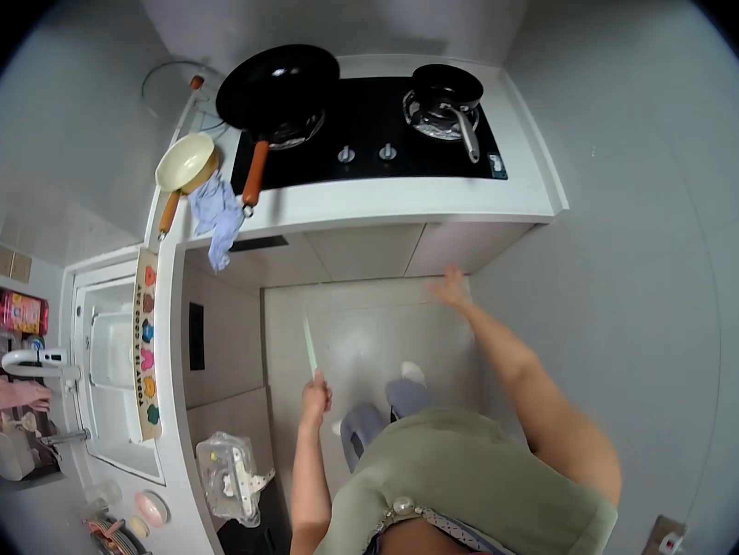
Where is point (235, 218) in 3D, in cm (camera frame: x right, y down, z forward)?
(-31.4, -14.3, 60.8)

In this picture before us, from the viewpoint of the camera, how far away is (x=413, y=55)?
68.0 cm

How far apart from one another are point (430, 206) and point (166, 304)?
26.85 inches

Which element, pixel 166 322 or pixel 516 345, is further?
pixel 166 322

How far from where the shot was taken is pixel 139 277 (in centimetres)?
52.0

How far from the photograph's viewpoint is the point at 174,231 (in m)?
0.620

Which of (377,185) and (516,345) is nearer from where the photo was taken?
(516,345)

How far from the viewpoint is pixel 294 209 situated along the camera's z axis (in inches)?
24.65

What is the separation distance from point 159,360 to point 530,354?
0.794 m

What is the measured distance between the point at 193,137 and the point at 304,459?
82.6 cm

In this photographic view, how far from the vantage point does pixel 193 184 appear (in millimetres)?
600

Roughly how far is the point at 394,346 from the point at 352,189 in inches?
32.20

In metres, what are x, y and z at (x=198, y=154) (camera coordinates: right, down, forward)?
(-0.483, -0.356, 0.649)

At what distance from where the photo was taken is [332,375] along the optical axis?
3.925 feet

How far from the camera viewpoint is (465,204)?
2.088 ft

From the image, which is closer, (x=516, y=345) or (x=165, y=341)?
(x=516, y=345)

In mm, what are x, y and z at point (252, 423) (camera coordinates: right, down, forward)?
(-458, 552, 924)

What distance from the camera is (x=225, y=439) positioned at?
57.6 centimetres

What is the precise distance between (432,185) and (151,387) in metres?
0.844

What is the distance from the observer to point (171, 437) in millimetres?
485

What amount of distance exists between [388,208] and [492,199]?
26.2cm
